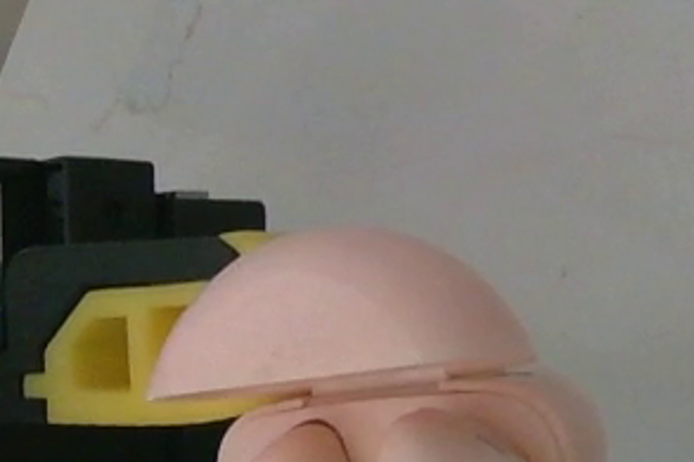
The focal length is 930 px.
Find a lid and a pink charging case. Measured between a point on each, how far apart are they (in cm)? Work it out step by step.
Lid: at (351, 304), depth ≈ 9.7 cm
Pink charging case: at (394, 366), depth ≈ 9.4 cm
Gap in the image plane ≈ 0.8 cm
Depth gap = 9.7 - 9.4 = 0.3 cm
Distance = √(gap in the image plane² + depth gap²) = √(0.8² + 0.3²) = 0.9 cm
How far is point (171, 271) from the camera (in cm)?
12.6
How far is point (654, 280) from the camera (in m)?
0.279
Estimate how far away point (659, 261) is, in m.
0.279
